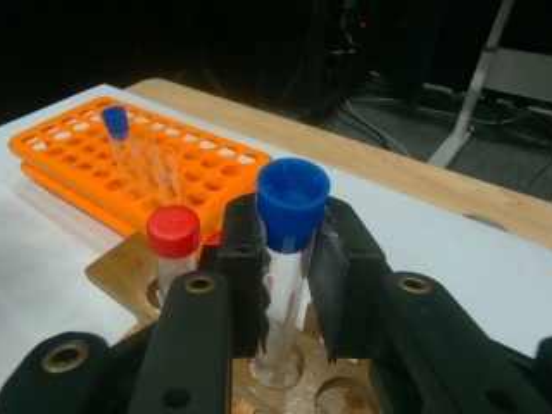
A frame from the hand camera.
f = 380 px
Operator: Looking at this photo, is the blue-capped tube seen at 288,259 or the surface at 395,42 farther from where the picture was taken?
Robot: the surface at 395,42
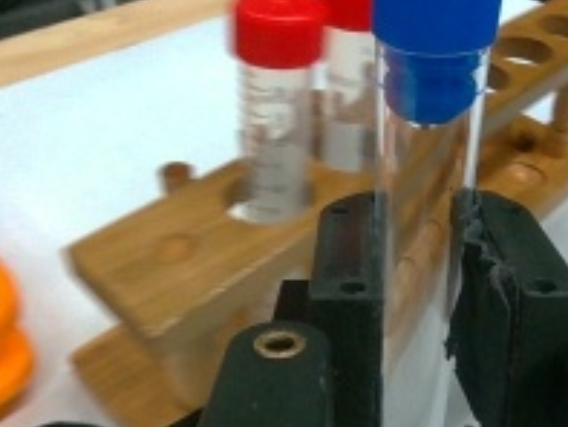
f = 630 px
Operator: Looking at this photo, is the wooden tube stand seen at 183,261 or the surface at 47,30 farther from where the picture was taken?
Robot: the surface at 47,30
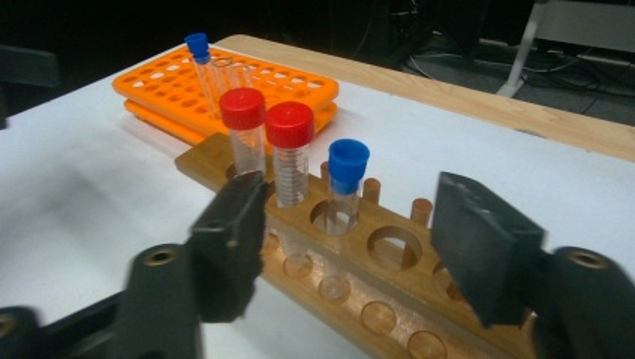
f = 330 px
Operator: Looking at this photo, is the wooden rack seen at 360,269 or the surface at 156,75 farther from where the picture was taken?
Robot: the surface at 156,75
